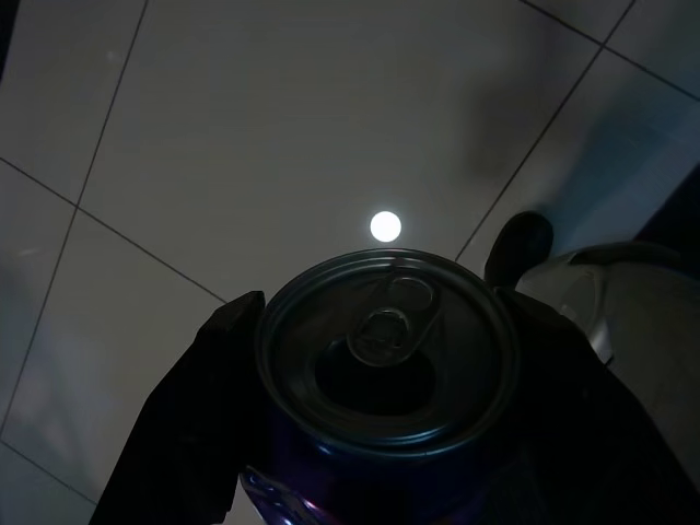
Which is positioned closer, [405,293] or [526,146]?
[405,293]

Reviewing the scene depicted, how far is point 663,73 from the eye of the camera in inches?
19.60

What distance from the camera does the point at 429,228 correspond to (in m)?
0.585

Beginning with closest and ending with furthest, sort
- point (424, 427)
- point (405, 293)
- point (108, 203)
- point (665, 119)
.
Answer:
point (424, 427), point (405, 293), point (665, 119), point (108, 203)

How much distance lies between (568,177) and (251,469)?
557 mm

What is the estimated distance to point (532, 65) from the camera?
0.523 metres

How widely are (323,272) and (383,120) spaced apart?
0.514 metres

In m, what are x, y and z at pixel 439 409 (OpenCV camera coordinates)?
(0.013, 0.024, 0.071)

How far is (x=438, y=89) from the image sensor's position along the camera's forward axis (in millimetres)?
550

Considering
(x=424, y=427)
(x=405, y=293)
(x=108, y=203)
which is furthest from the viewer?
(x=108, y=203)

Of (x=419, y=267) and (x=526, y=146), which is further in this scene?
(x=526, y=146)

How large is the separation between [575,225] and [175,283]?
586 millimetres

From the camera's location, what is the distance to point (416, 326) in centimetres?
8.1

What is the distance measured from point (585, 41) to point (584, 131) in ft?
0.332

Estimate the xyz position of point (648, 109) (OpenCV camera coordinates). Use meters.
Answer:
(0.339, -0.175, 0.511)

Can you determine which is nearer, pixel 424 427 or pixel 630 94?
pixel 424 427

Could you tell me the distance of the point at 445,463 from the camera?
0.220ft

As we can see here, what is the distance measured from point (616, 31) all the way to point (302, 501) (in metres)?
0.600

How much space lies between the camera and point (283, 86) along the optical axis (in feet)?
1.945

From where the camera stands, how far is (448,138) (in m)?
0.560

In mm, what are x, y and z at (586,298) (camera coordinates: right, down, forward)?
(141, 22, 268)

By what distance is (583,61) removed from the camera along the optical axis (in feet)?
1.684
